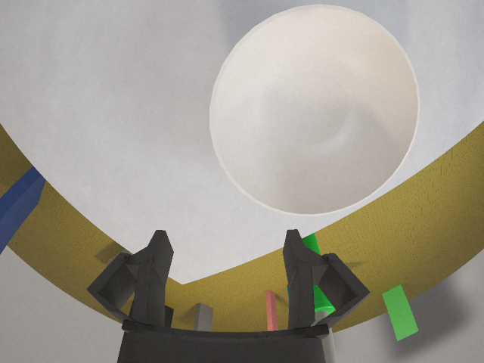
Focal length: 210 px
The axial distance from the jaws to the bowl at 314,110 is 109 millimetres.
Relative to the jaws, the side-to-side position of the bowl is 81 millimetres to the right.
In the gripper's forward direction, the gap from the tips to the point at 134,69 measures 116 millimetres.
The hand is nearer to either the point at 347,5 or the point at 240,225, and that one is the point at 240,225.
